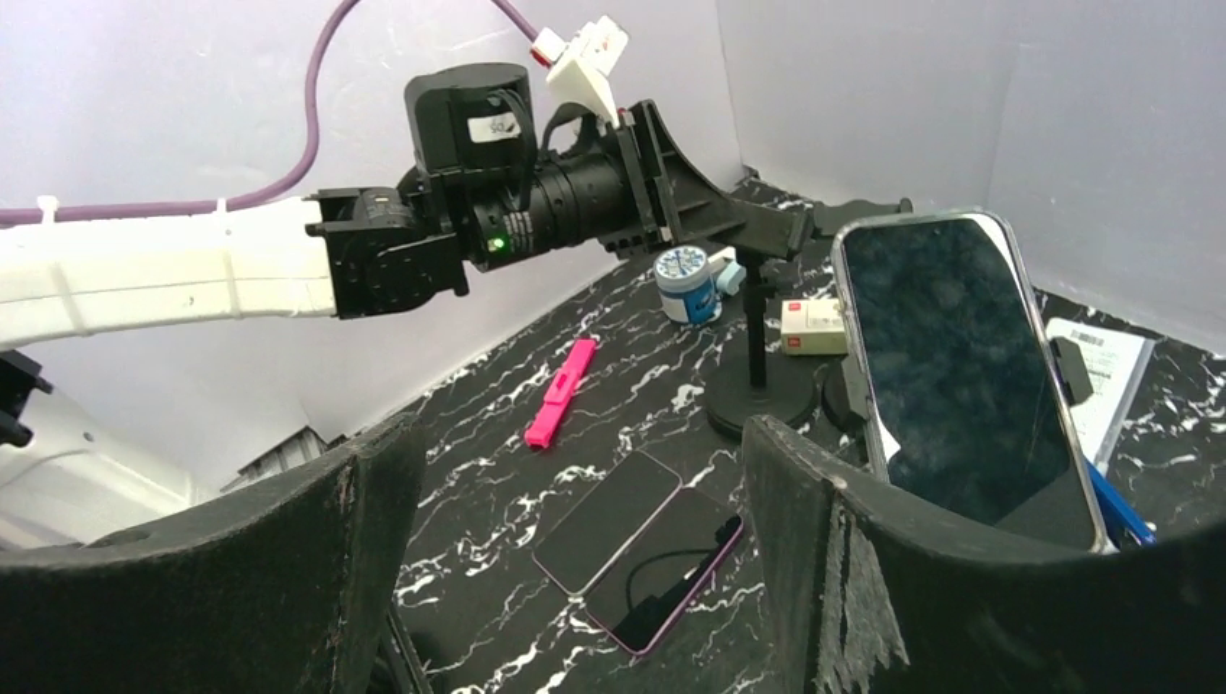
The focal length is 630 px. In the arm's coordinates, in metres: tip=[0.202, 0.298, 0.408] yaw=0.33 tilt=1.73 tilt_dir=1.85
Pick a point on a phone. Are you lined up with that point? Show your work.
Phone: at (967, 433)
Spot straight below the gripper: below the image
Offset right in the image ≈ 0.121 m
Offset up in the image ≈ 0.059 m
Image right, in the arm's axes = (cos(yaw), sin(yaw)) = (cos(0.33), sin(0.33)) = (0.946, 0.324)
Image up, in the arm's axes = (-sin(yaw), cos(yaw)) = (-0.324, 0.946)
Move = offset right * image right + offset up * image up = 0.121 * (0.946, 0.324) + 0.059 * (-0.324, 0.946) = (0.095, 0.095) m
Target = tip + move = (0.202, 0.298) + (0.095, 0.095) = (0.297, 0.393) m
Length of the move = sqrt(0.095^2 + 0.095^2) = 0.134 m
Lined up (within 0.02 m)? 0.134 >= 0.02, so no
